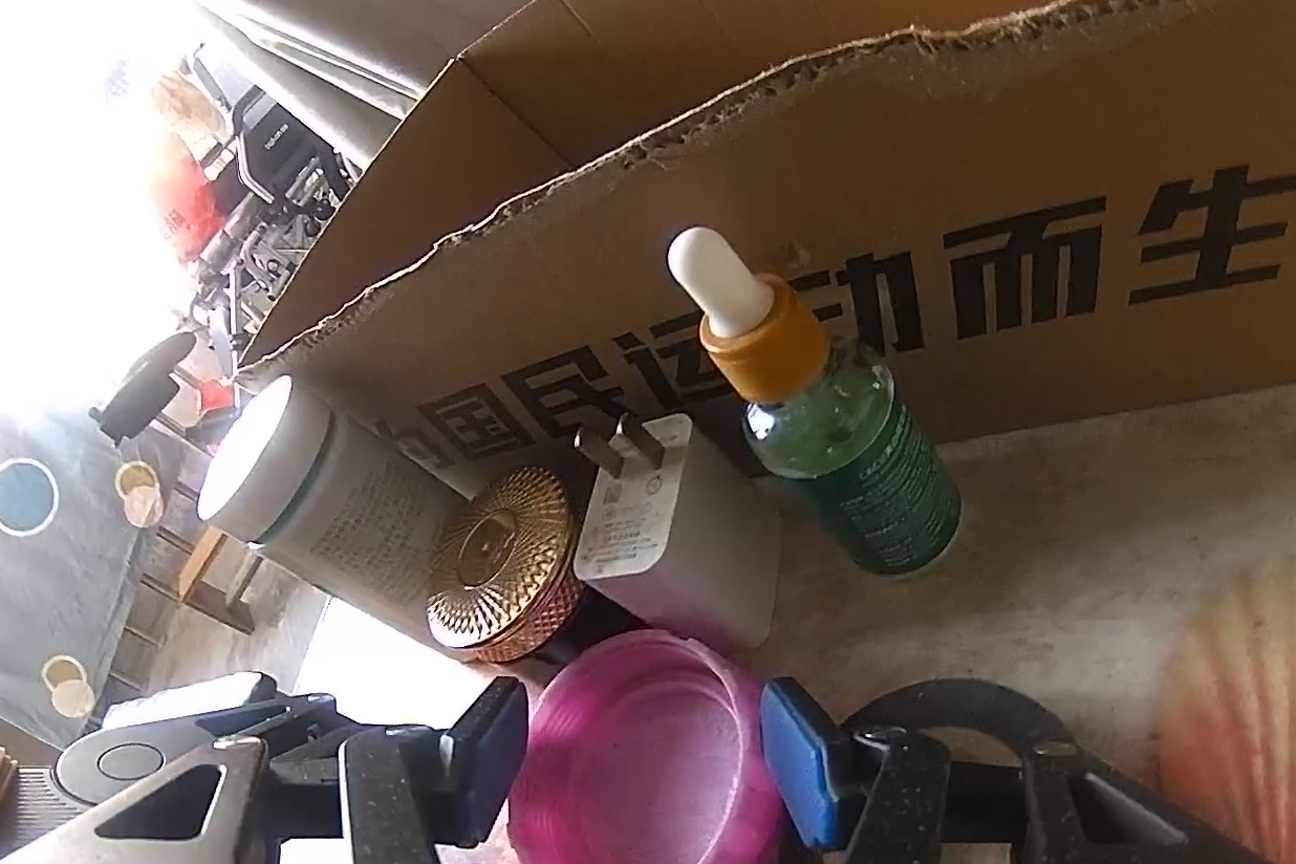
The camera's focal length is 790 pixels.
Question: With y pointing up, when moving the mouse from the gold-lidded jar to the pink lid, is the vertical offset positive or negative?
Answer: negative

Question: Suppose the gold-lidded jar and the dropper bottle at [828, 422] trade spots. Would the gold-lidded jar then be the one farther left in the image?
Answer: no

Question: Which way should I slide the crop box to centre the cardboard box at [1033, 124], left or right?
Answer: right

Question: Which direction, right or left, would the gold-lidded jar need to go to end up on the other side of the dropper bottle at [828, 422] as seen by the camera?
Answer: right

Question: Going from the top of the image toward the bottom, which do you get to later: the pink lid or the dropper bottle at [828, 422]?
Answer: the pink lid

Question: Suppose two grippers wait at opposite side edges of the image. Which one, left or right, has the longer reach to the cardboard box at [1033, 124]?
Answer: left

